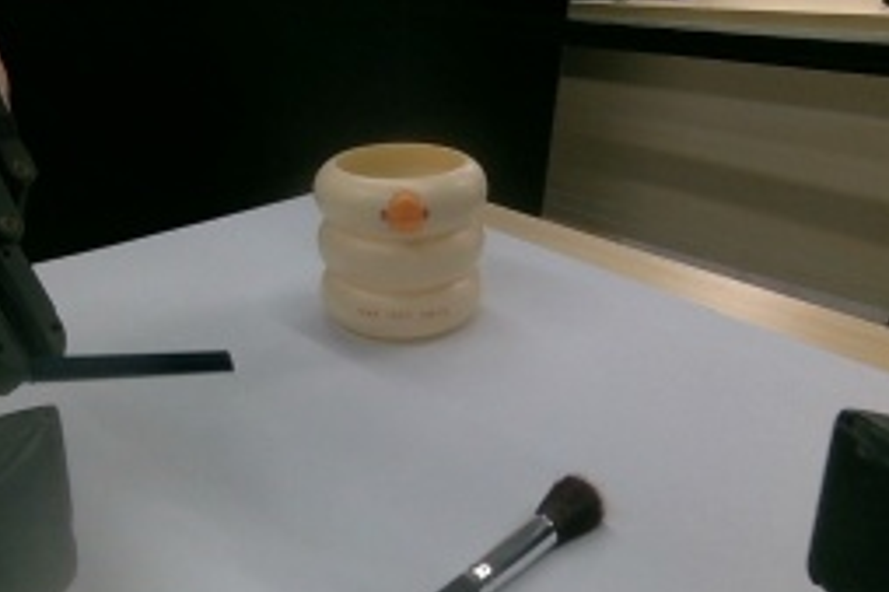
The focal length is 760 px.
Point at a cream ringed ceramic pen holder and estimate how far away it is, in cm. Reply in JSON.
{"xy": [400, 190], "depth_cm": 41.3}
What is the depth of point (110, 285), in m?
0.558
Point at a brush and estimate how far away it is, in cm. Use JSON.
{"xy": [568, 513], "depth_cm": 30.5}
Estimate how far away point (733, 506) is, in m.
0.324
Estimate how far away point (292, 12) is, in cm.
103.3
